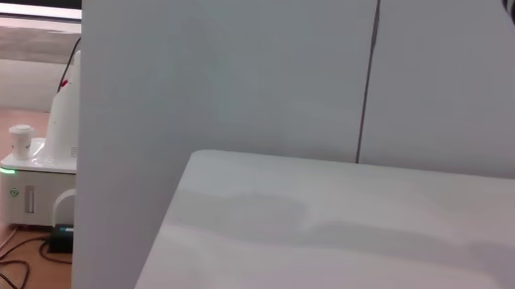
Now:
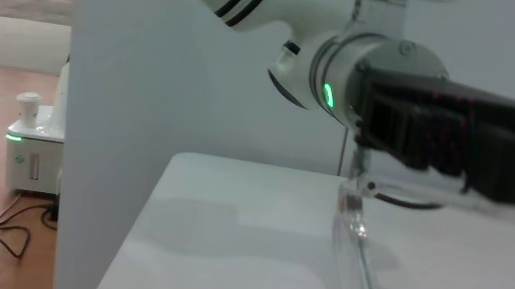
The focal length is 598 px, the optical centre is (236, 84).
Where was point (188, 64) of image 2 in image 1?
[202, 61]
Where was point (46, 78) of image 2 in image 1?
[33, 115]
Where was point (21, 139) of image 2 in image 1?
[15, 171]
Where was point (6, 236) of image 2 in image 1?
[5, 270]
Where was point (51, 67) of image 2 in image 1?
[38, 103]
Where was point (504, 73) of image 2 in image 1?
[514, 51]
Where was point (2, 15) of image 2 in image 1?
out of view
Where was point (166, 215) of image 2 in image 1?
[198, 201]
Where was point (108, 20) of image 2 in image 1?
[119, 21]
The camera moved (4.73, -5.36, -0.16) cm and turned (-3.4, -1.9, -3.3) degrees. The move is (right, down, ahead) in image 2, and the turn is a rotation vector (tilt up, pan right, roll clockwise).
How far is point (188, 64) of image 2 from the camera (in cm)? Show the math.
In image 1: (202, 61)
Lens distortion: small
With the camera's turn undone = (202, 61) rotated by (3.4, 1.9, 3.3) degrees = (224, 24)
Shift in y = 24 - 64 = -40 px
Pixels from centre = 24 - 84 = -60 px
Depth = (focal length * move down - pixels from centre * move ahead) / shift = (598 * (-5.36) - (-60) * (-0.16)) / (-40) = (-3205.28 - 9.6) / (-40) = -3214.88 / (-40) = 80.4 cm
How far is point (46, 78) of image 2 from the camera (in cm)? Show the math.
In image 1: (33, 115)
Lens distortion: small
With the camera's turn undone = (33, 115) rotated by (3.4, 1.9, 3.3) degrees = (55, 68)
Shift in y = 68 - 78 = -10 px
Pixels from centre = 68 - 84 = -16 px
Depth = (focal length * move down - pixels from centre * move ahead) / shift = (598 * (-5.36) - (-16) * (-0.16)) / (-10) = (-3205.28 - 2.56) / (-10) = -3207.84 / (-10) = 320.8 cm
